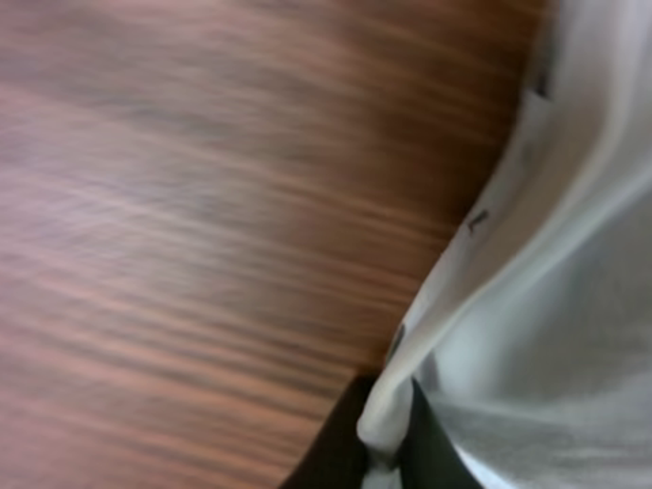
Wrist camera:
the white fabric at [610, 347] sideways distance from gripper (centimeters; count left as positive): -5
